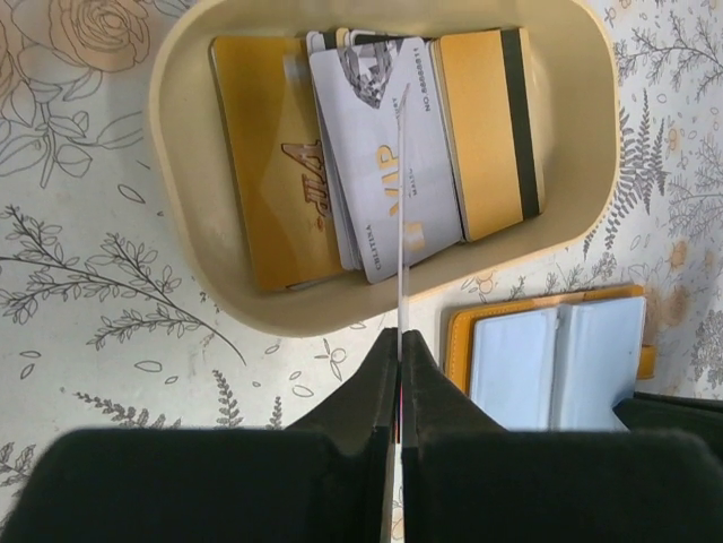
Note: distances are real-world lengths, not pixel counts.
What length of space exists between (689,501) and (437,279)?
157 millimetres

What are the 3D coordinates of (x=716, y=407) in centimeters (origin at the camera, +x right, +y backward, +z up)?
(21.7, -27.4, -8.3)

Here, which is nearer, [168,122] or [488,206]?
[168,122]

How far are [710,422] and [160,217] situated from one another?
0.301 metres

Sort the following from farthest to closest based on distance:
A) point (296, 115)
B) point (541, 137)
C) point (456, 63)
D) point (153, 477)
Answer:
1. point (541, 137)
2. point (456, 63)
3. point (296, 115)
4. point (153, 477)

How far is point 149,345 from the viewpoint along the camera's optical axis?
0.176 meters

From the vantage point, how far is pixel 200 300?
182 millimetres

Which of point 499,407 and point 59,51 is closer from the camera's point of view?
point 59,51

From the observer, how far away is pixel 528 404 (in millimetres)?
260

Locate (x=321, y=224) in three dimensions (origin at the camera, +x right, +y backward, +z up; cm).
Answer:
(-1.4, -18.5, 1.8)

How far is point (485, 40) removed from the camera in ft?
0.661

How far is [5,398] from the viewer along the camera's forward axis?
0.525 ft

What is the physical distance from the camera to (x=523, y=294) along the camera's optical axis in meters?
0.257

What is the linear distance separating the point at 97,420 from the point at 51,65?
113 millimetres

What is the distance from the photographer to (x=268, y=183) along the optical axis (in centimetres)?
17.4

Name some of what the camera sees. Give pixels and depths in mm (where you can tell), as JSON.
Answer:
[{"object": "thin white card", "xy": [401, 203], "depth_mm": 189}, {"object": "silver VIP card", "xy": [385, 158], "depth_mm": 187}, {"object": "beige oval tray", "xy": [182, 204]}]

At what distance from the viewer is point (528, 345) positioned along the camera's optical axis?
25.4 cm
